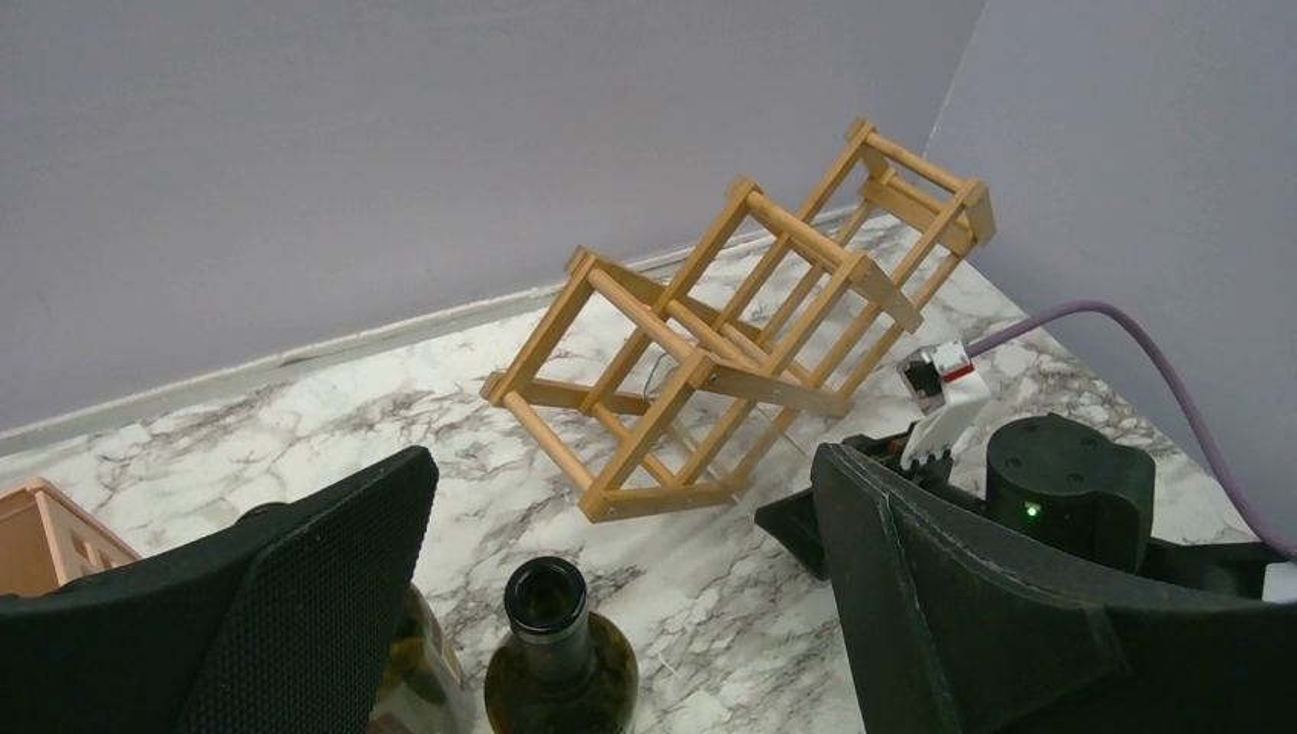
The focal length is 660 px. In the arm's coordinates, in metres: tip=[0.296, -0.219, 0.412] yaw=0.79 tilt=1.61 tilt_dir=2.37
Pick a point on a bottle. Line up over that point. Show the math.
Bottle: at (560, 672)
Going straight down, the gripper lands at: (602, 714)
Gap right in the picture ≈ -0.018 m
Gap up in the picture ≈ 0.006 m
Picture right, in the arm's axes = (cos(yaw), sin(yaw)) = (cos(0.79), sin(0.79)) = (0.704, 0.710)
Picture up, in the arm's axes = (-sin(yaw), cos(yaw)) = (-0.710, 0.704)
Move = gap right × picture right + gap up × picture up = -0.018 × (0.704, 0.710) + 0.006 × (-0.710, 0.704) = (-0.017, -0.009) m
New position = tip + move = (0.296, -0.219) + (-0.017, -0.009) = (0.279, -0.228) m
Distance to move = √((-0.017)² + (-0.009)²) = 0.019 m
Lined up to begin with (within 0.02 m)? 0.019 < 0.02, so yes
